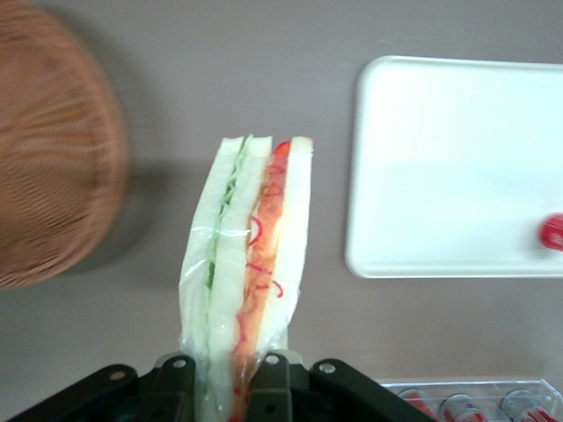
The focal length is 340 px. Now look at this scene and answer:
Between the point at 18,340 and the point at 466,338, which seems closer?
the point at 18,340

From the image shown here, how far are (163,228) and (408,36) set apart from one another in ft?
1.18

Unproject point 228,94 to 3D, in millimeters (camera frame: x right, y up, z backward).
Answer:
(-62, 135, -380)

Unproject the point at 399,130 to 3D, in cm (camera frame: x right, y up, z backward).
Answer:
(13.7, 10.0, -40.2)

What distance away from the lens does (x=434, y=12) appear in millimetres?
374

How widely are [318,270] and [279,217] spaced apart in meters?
0.32

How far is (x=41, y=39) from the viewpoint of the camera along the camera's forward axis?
304 mm

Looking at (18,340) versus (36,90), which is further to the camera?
(18,340)

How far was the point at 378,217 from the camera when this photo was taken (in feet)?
1.41

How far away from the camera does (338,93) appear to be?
15.30 inches

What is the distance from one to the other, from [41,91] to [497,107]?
50.8 centimetres

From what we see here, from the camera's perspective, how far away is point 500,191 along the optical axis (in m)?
0.43

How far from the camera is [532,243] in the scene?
17.88 inches

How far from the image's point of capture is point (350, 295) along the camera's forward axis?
45.6cm

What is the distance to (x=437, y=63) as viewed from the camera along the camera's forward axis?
0.39 meters

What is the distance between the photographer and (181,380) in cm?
10.5

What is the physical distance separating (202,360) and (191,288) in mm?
26

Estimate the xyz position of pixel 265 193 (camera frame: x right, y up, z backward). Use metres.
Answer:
(-0.008, 0.009, -0.147)

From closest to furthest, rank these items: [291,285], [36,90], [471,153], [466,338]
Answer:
[291,285], [36,90], [471,153], [466,338]

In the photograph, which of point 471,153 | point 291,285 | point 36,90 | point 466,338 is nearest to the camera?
point 291,285

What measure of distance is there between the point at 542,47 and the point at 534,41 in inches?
0.47

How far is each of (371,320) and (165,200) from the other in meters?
0.31

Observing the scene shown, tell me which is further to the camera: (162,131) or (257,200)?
(162,131)
